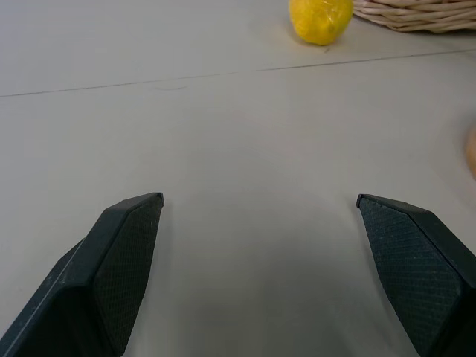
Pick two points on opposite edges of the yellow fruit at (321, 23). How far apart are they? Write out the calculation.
Physical size ≈ 4.4 cm
Endpoints: (291, 23), (348, 23)
Apparent size = 348 - 291 = 57 px
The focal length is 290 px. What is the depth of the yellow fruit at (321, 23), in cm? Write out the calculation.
Distance = focal length * physical size / apparent size = 290 * 4.4 / 57 = 22.4 cm
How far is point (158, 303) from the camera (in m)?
0.09
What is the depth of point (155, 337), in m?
0.08
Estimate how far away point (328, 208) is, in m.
0.12
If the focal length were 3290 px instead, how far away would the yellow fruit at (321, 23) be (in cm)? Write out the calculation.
Distance = focal length * physical size / apparent size = 3290 * 4.4 / 57 = 254.0 cm
